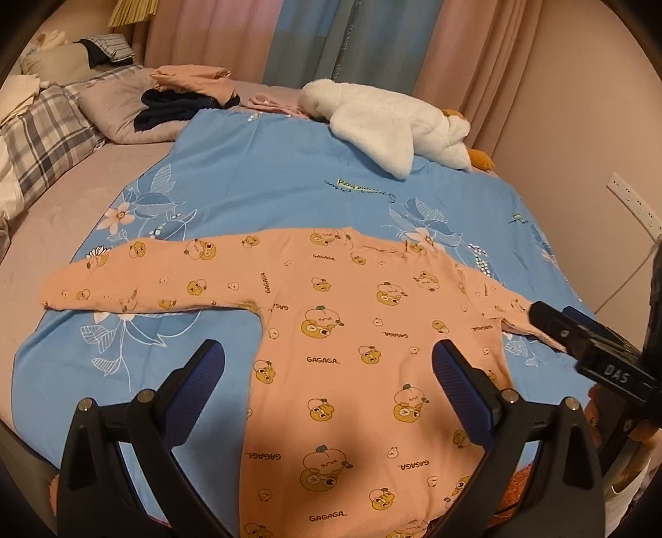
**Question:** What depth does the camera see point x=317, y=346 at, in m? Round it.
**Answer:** 0.27 meters

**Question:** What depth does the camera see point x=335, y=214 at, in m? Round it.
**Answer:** 0.47 meters

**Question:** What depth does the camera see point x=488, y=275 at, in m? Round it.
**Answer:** 0.45 meters

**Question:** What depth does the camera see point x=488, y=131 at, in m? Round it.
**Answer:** 1.25 meters

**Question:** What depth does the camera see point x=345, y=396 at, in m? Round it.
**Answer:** 0.23 meters

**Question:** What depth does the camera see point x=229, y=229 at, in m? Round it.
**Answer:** 0.37 meters

